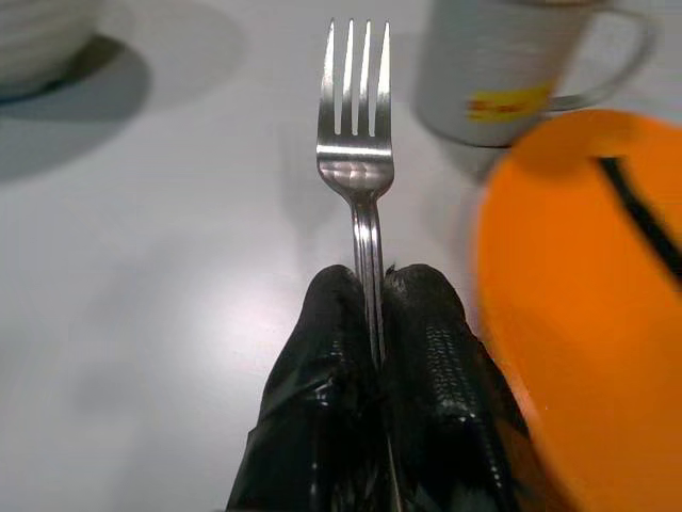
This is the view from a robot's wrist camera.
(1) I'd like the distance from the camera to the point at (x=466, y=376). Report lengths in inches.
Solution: about 2.4 in
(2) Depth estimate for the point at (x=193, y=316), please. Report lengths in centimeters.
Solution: about 15.2 cm
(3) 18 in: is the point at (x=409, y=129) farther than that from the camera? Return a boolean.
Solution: false
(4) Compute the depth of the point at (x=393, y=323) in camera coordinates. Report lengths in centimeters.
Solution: about 7.8 cm
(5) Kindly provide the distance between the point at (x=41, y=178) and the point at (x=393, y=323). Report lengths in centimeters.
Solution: about 19.2 cm
